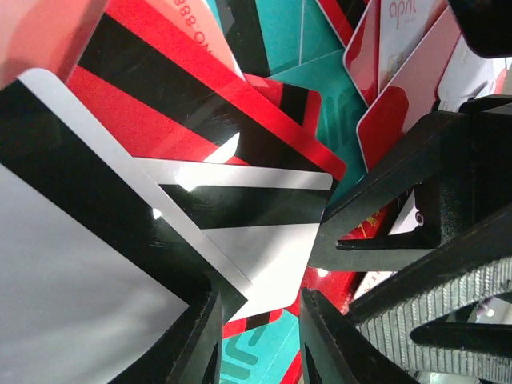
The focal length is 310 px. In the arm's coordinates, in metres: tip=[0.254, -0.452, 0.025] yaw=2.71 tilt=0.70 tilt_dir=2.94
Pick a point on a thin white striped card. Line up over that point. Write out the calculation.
Thin white striped card: pixel (264, 241)
Going straight down, the gripper lands at: (243, 295)
Gap right in the image ≈ 0.007 m
Gap up in the image ≈ 0.018 m
Image right, in the arm's axes = (cos(yaw), sin(yaw)) = (cos(2.71), sin(2.71)) = (-0.908, 0.418)
Image up, in the arm's axes = (-sin(yaw), cos(yaw)) = (-0.418, -0.908)
Move = gap right * image right + gap up * image up = 0.007 * (-0.908, 0.418) + 0.018 * (-0.418, -0.908) = (-0.014, -0.013) m
Target = tip + move = (0.254, -0.452) + (-0.014, -0.013) = (0.240, -0.465) m
Distance to move = sqrt((-0.014)^2 + (-0.013)^2) = 0.019 m
Lined up to begin with (within 0.02 m)? 0.019 < 0.02, so yes
